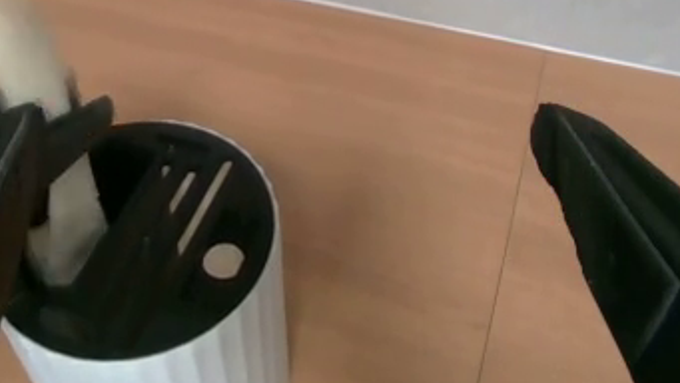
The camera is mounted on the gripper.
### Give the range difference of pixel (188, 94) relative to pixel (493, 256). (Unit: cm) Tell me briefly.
Roughly 12.4 centimetres farther from the camera.

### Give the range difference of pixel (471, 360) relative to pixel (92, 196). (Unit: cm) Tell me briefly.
Roughly 16.8 centimetres farther from the camera.

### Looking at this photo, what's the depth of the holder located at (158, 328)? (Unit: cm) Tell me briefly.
I'd estimate 30.4 centimetres.

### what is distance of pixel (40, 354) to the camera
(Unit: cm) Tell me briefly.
The camera is 29.8 centimetres from pixel (40, 354).

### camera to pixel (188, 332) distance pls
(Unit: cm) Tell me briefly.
The camera is 30.6 centimetres from pixel (188, 332).

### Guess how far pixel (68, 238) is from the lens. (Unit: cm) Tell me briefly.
About 31.5 centimetres.

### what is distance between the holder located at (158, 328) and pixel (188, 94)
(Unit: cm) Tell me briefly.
I get 41.7 centimetres.

